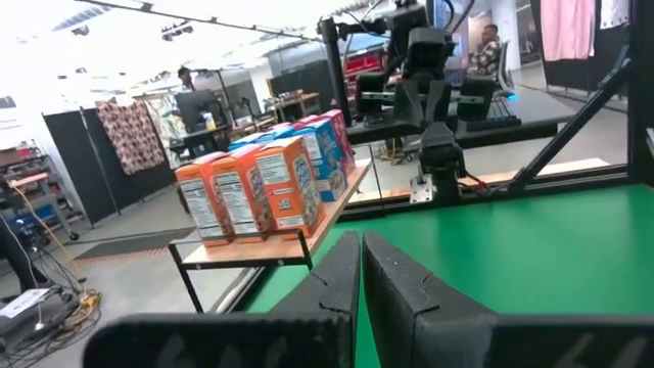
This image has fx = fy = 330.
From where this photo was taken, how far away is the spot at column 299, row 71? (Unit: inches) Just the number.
194.7

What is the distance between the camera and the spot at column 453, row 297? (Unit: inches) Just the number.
2.5

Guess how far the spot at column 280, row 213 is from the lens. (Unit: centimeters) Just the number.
42.2

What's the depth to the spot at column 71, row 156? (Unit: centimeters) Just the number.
444.2

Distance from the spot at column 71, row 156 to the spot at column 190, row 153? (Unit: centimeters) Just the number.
174.3

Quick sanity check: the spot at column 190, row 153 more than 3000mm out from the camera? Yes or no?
Yes

